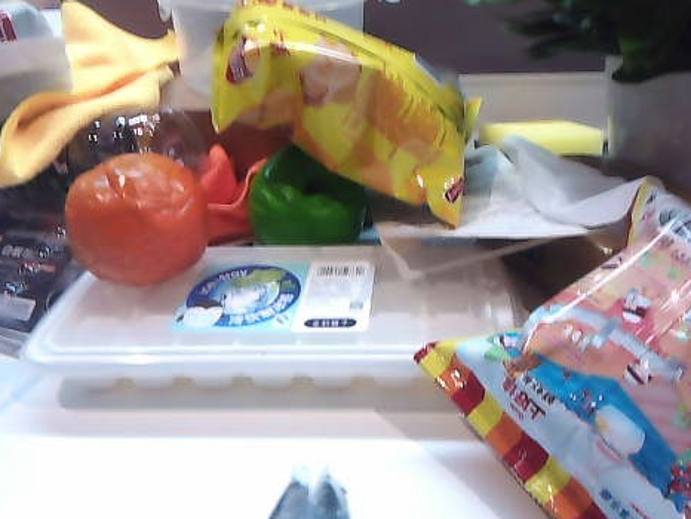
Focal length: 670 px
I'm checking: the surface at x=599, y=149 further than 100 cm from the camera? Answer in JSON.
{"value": false}
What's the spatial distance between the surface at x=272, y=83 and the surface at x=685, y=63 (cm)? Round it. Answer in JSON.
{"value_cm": 22}
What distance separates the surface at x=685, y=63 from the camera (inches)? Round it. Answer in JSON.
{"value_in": 14}
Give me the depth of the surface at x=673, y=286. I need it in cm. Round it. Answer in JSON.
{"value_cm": 27}
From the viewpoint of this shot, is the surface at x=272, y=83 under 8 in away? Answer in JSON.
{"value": false}
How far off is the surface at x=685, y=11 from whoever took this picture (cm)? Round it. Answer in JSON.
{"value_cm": 33}
